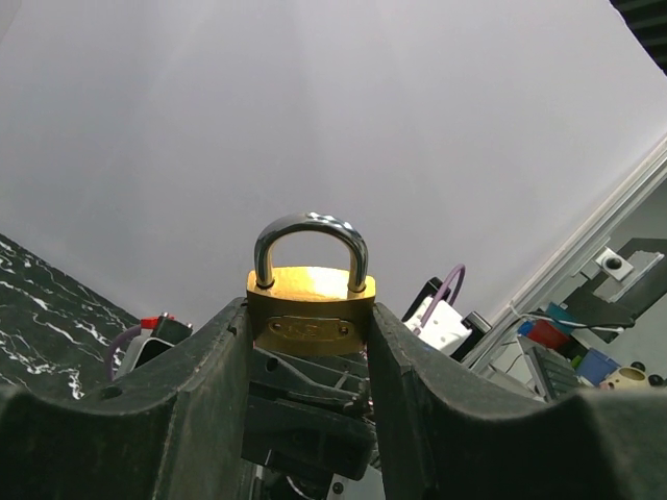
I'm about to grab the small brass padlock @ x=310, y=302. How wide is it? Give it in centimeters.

Approx. 3.8 cm.

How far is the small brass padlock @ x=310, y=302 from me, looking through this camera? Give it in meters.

Approx. 0.129 m.

